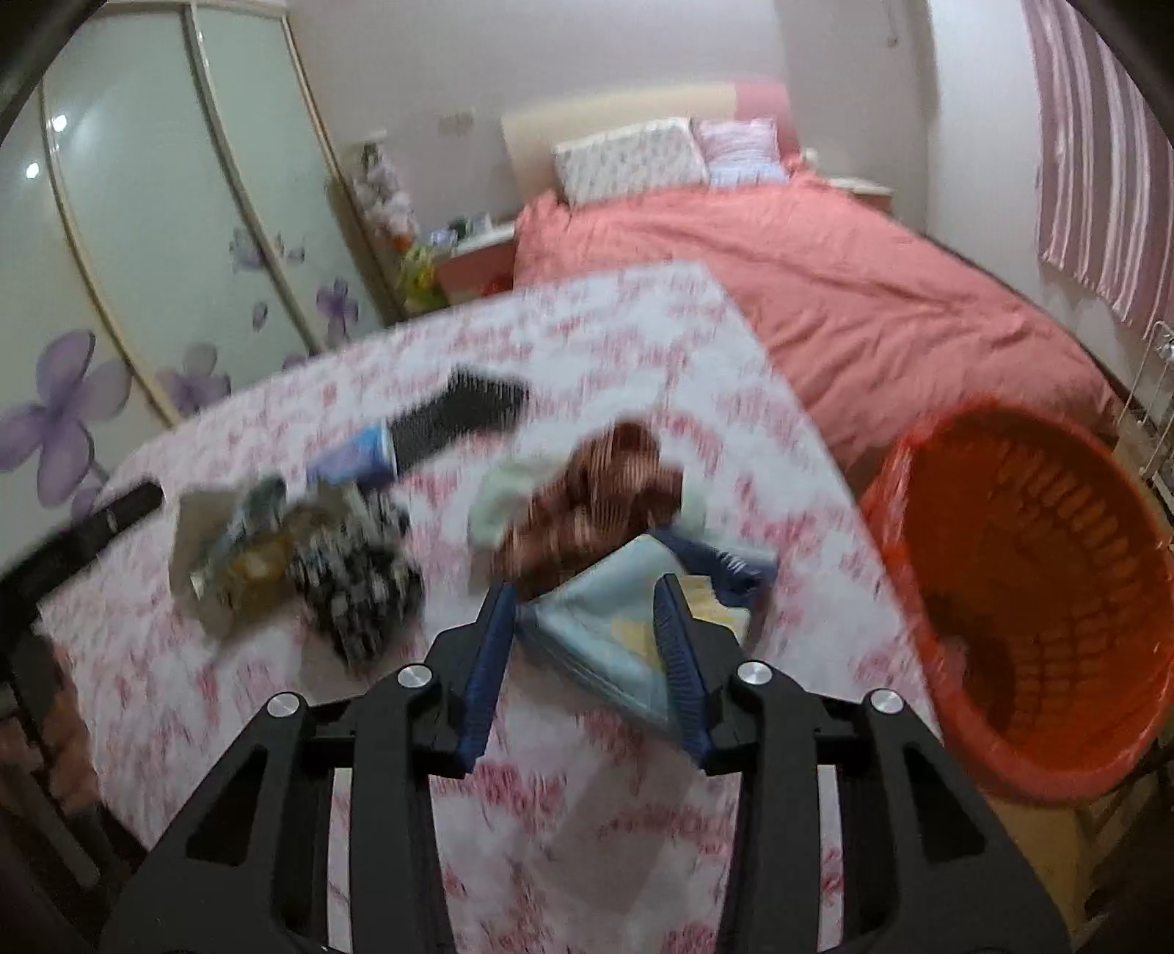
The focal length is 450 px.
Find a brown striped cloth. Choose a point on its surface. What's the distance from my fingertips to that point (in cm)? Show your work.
Where the fingertips would meet: pixel (591, 603), depth ≈ 12.9 cm
Brown striped cloth: pixel (613, 492), depth ≈ 17.3 cm
Forward = object depth - fingertip depth = 17.3 - 12.9 = 4.4 cm
Right of the fingertips ≈ 0.9 cm
Down from the fingertips ≈ -3.1 cm
Distance = sqrt(forward^2 + right^2 + down^2) = sqrt(4.4^2 + 0.9^2 + (-3.1)^2) = 5.5 cm
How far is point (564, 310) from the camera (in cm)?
41.3
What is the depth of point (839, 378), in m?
0.64
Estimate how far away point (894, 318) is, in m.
0.75
